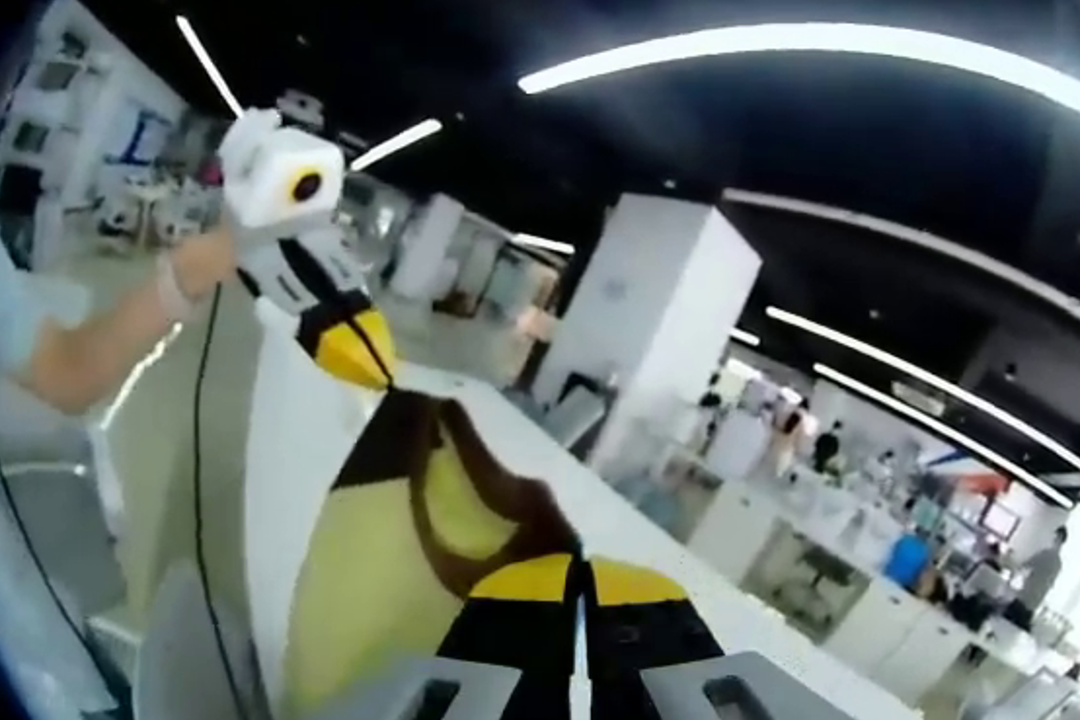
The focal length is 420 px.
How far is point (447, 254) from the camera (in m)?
7.563
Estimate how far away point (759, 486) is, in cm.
258.8
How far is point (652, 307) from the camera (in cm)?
318.8
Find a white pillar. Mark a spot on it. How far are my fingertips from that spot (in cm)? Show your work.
Where the fingertips would meet: pixel (616, 545), depth ≈ 12.8 cm
White pillar: pixel (669, 278), depth ≈ 313.2 cm
Ahead = object depth − fingertip depth = 313.2 − 12.8 = 300.4 cm
Right of the fingertips ≈ 67.5 cm
Down from the fingertips ≈ -82.4 cm
Total distance = √(ahead² + right² + down²) = √(300.4² + 67.5² + (-82.4)²) = 318.7 cm
